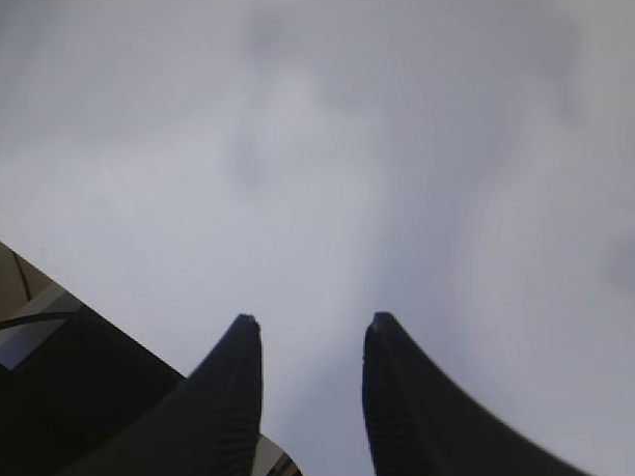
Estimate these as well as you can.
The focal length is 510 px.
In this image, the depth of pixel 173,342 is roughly thirty-two centimetres.
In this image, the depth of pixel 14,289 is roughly one hundred twenty-seven centimetres.
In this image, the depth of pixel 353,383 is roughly thirty centimetres.
